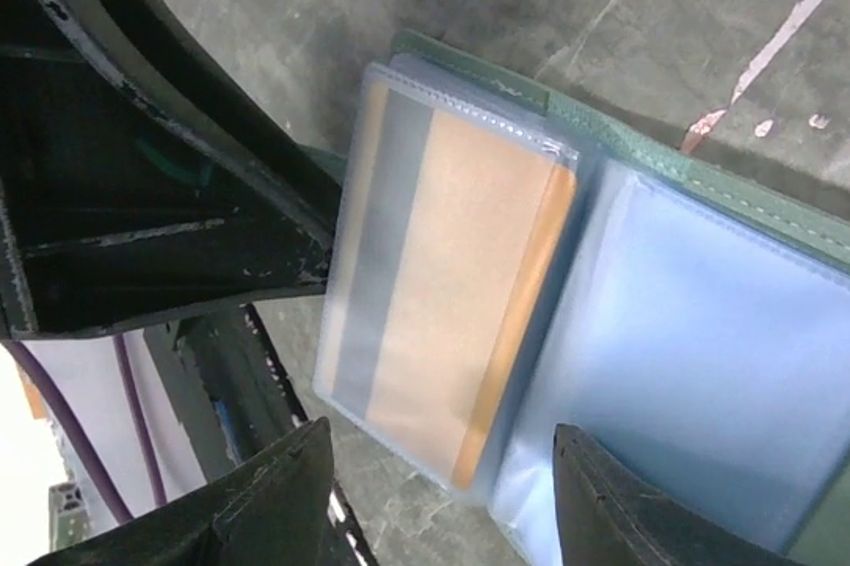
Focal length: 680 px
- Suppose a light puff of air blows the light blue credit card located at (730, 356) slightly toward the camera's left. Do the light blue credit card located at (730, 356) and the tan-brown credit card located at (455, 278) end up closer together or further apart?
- closer together
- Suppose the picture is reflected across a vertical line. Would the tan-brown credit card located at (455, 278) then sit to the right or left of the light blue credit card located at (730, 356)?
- right
